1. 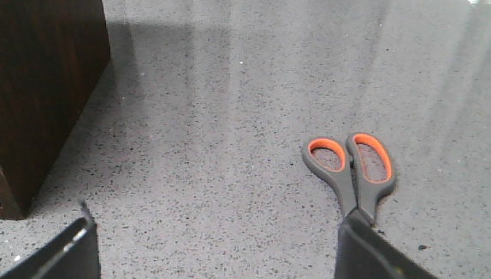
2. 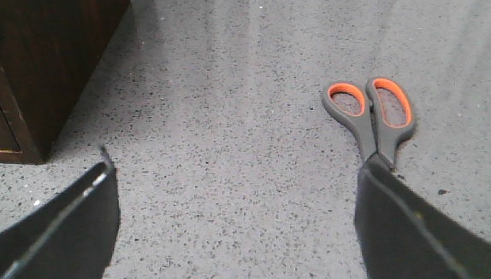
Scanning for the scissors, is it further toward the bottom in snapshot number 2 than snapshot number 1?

no

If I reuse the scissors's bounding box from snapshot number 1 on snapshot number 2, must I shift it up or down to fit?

up

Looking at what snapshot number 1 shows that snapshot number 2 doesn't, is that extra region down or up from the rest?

up

